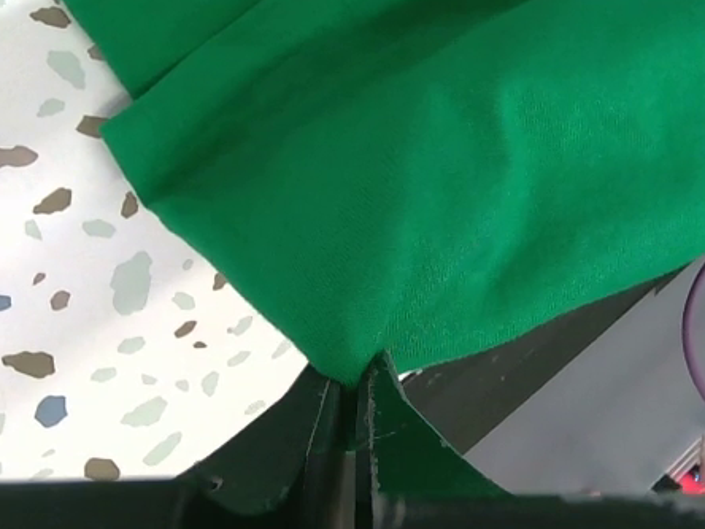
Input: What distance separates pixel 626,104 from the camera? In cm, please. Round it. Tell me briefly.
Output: Seen from the camera, pixel 626,104 lies at a depth of 16 centimetres.
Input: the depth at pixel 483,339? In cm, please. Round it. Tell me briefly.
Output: Pixel 483,339 is at a depth of 16 centimetres.
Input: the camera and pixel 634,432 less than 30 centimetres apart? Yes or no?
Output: no
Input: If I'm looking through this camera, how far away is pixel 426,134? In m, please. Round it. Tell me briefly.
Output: From the lens, pixel 426,134 is about 0.15 metres away.
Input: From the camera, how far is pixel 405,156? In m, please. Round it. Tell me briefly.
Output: The distance between the lens and pixel 405,156 is 0.15 metres.
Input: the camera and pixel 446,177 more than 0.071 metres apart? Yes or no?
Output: yes
